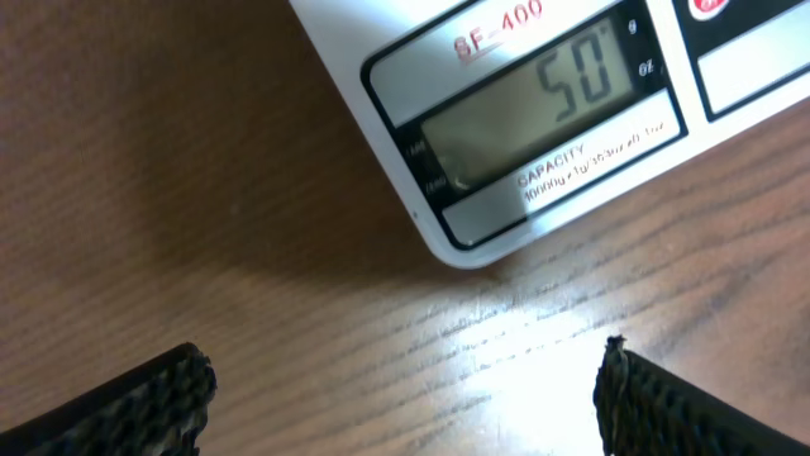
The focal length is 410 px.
From the wrist cam's point of view, where is the display @ (535, 107) relative to the gripper's aim, horizontally and vertically? No need to be exact. Write numbers in words.
right by three centimetres, then up by five centimetres
Along the gripper's axis, how far is the display @ (535, 107) ahead of the jaws? No need to be exact. Write numbers in words.
three centimetres
